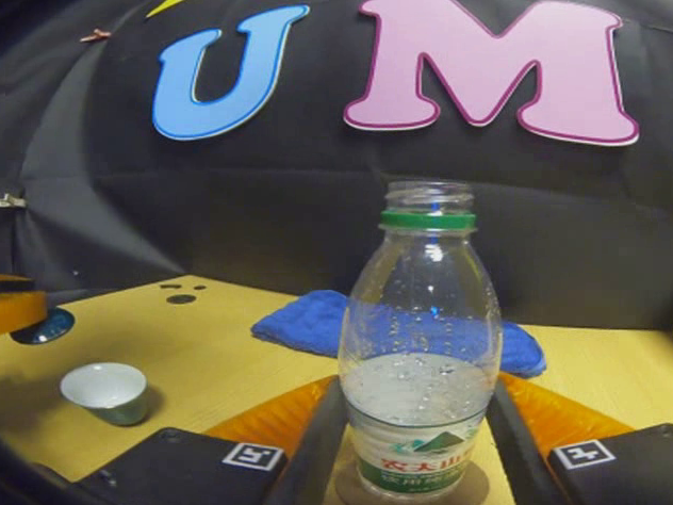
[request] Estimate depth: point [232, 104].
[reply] 0.459 m
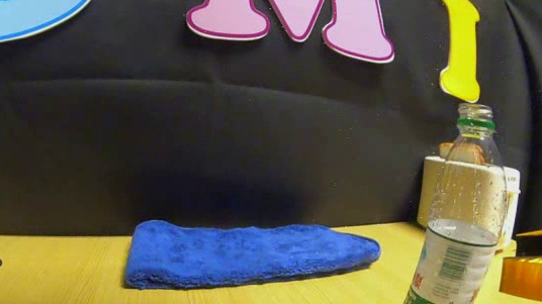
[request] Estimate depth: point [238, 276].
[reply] 0.378 m
